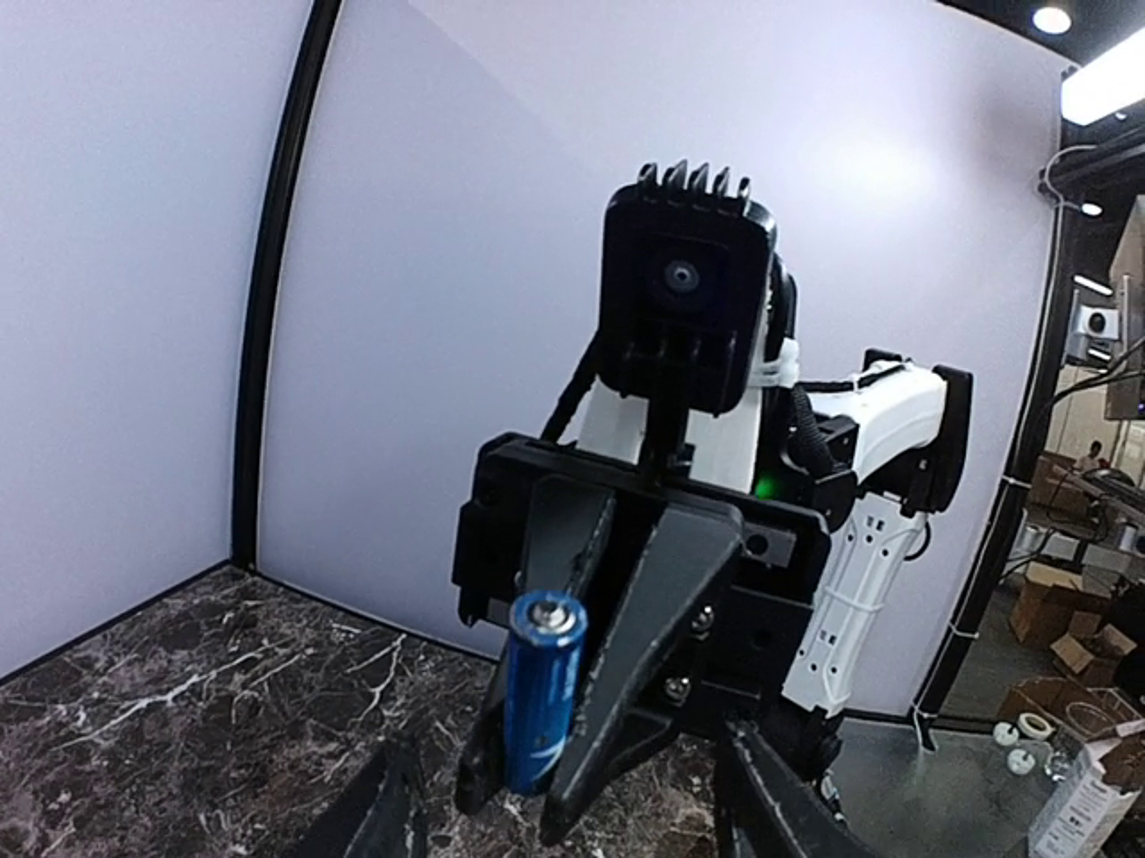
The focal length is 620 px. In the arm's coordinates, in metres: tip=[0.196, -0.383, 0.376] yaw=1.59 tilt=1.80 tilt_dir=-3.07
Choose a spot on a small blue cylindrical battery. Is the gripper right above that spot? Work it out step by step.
Small blue cylindrical battery: at (546, 617)
Where the gripper would land: (572, 756)
Gap right in the picture ~ -0.009 m
Gap up in the picture ~ -0.009 m (measured parallel to the ground, though from here the point appears above the landing spot)
Picture right, in the arm's axes = (cos(yaw), sin(yaw)) = (cos(1.59), sin(1.59)) = (-0.019, 1.000)
Picture up, in the arm's axes = (-sin(yaw), cos(yaw)) = (-1.000, -0.019)
Move = gap right * picture right + gap up * picture up = -0.009 * (-0.019, 1.000) + (-0.009) * (-1.000, -0.019) = (0.009, -0.009) m
New position = tip + move = (0.196, -0.383) + (0.009, -0.009) = (0.205, -0.392) m
Distance to move = sqrt(0.009**2 + (-0.009)**2) = 0.013 m
Lined up (within 0.02 m)? 0.013 < 0.02, so yes
